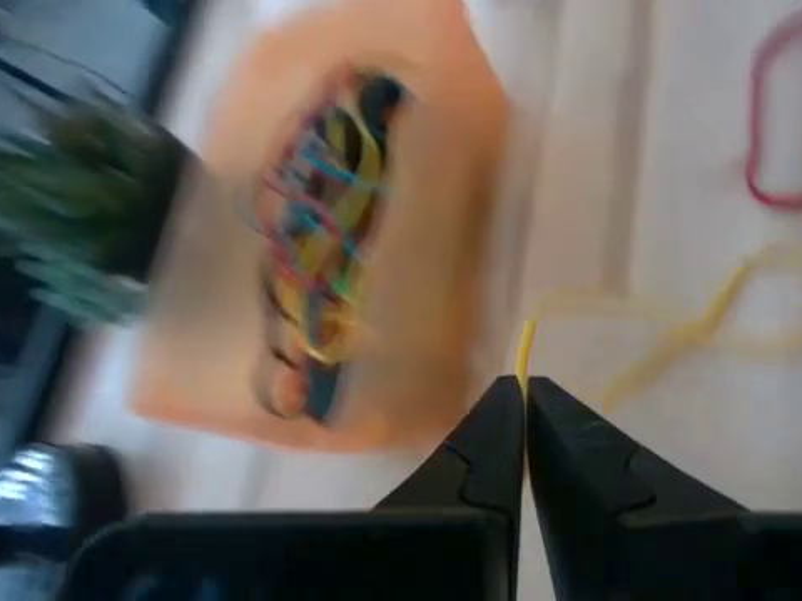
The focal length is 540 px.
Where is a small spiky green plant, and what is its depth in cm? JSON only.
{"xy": [59, 184], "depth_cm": 25.8}
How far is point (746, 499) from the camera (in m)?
0.153
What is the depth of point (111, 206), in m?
0.276
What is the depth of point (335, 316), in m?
0.218
